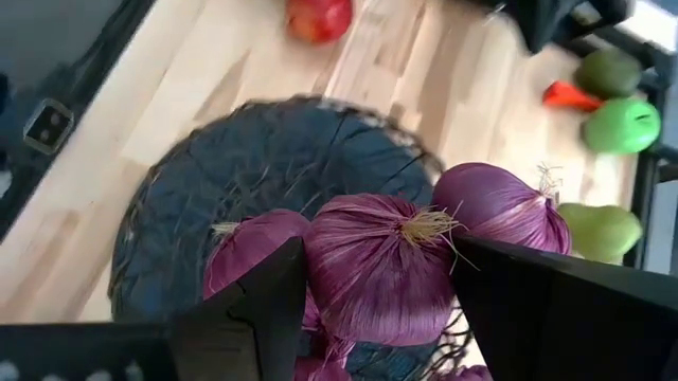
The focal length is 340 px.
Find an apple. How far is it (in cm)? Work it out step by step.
Location: (319, 17)
Endpoints: (287, 22), (351, 22)
Span in the image = 351 - 287 = 64 px
Actual span: about 7.6 cm
Depth = focal length * actual span / span in the image = 340 * 7.6 / 64 = 40.4 cm
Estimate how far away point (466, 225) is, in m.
0.11
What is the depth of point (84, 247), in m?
0.34
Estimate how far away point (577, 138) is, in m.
0.52
